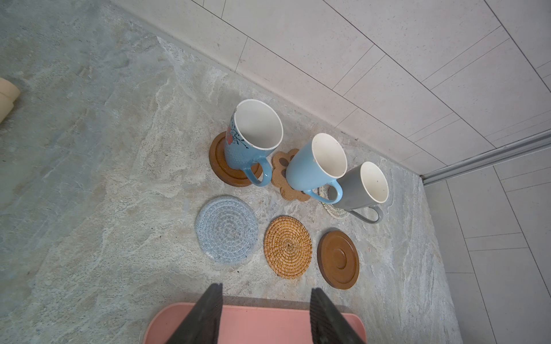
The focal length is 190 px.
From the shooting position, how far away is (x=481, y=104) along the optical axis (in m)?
0.485

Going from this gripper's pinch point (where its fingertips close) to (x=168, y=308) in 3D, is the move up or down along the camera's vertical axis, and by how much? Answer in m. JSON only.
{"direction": "down", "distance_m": 0.100}

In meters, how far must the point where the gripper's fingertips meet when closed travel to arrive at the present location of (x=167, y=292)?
0.236

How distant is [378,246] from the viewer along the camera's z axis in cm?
49.2

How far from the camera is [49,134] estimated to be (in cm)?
26.3

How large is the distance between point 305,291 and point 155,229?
27.7 centimetres

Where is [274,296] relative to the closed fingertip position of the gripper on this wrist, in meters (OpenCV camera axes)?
(0.015, 0.130, 0.237)

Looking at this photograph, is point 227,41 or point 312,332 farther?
point 227,41

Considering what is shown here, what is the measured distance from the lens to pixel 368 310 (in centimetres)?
41.2

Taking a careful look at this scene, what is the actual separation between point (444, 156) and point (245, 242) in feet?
2.439

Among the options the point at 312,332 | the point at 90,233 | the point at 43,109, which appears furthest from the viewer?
the point at 43,109

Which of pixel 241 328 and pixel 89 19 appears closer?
pixel 241 328

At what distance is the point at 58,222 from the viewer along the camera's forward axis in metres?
0.239

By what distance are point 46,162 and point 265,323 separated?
37.5 cm

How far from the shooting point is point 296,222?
396 millimetres

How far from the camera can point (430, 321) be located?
0.491m

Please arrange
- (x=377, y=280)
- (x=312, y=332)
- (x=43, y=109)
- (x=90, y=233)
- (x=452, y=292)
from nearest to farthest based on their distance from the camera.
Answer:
(x=312, y=332), (x=90, y=233), (x=43, y=109), (x=377, y=280), (x=452, y=292)

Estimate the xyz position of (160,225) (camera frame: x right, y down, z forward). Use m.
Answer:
(-0.157, 0.059, 0.288)

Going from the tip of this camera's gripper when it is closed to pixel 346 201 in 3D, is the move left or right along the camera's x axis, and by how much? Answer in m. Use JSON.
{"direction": "right", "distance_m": 0.170}

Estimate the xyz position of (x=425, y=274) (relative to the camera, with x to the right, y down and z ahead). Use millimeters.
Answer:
(449, 240, 545)

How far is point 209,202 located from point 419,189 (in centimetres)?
74.7

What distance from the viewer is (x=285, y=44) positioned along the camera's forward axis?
42.4cm

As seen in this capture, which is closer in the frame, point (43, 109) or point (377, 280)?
point (43, 109)

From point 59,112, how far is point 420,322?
32.18 inches

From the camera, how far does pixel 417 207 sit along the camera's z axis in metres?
0.645

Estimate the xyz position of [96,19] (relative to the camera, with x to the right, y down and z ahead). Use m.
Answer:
(-0.305, -0.277, 0.349)

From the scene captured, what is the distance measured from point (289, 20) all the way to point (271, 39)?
50 mm
